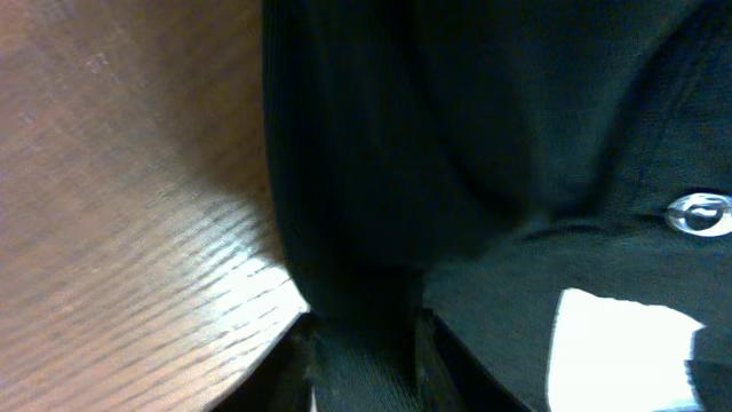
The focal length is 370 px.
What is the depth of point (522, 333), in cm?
11.2
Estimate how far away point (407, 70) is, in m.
0.081
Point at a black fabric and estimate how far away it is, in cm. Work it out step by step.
Pixel: (494, 131)
Opposite edges: (276, 206), (665, 206)
Size in pixels = 665 - 276 = 389 px
Actual size ≈ 9.6 cm
Depth = focal length * actual size / size in pixels = 370 * 9.6 / 389 = 9.1 cm
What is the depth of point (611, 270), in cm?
10.3
